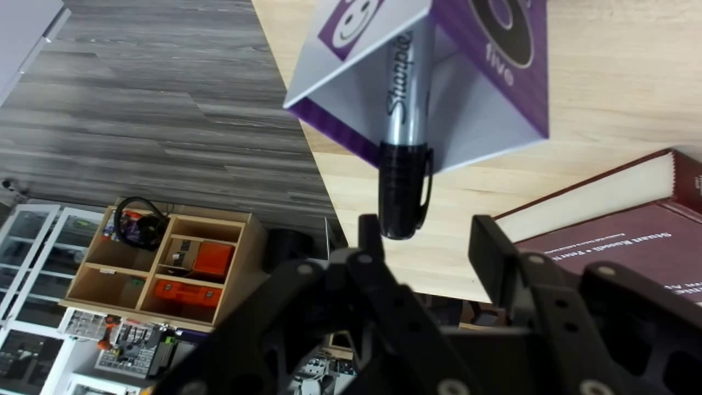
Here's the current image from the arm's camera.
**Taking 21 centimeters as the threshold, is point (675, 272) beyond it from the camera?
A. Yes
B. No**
A

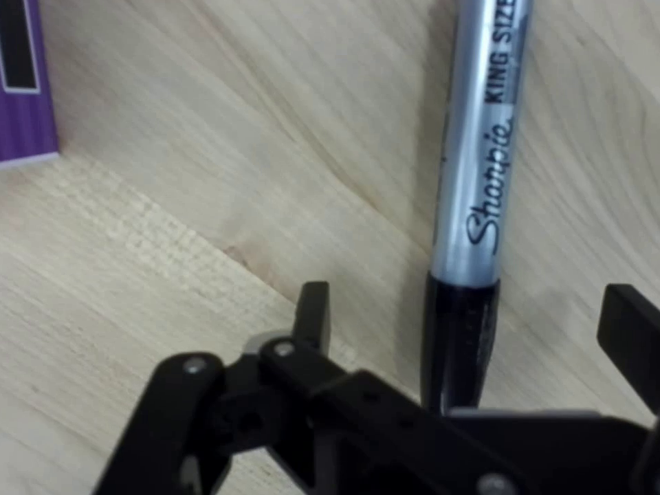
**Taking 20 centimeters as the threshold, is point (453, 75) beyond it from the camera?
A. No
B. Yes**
A

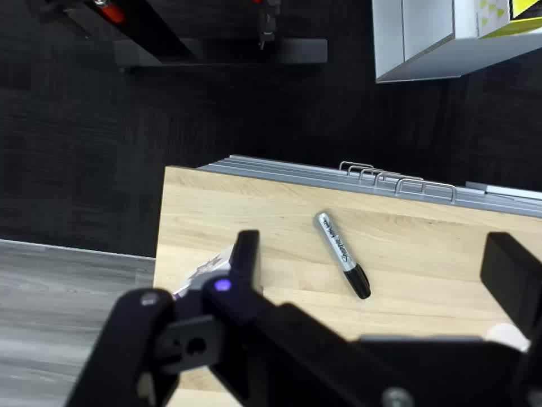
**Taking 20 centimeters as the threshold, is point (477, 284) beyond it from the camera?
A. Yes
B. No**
A

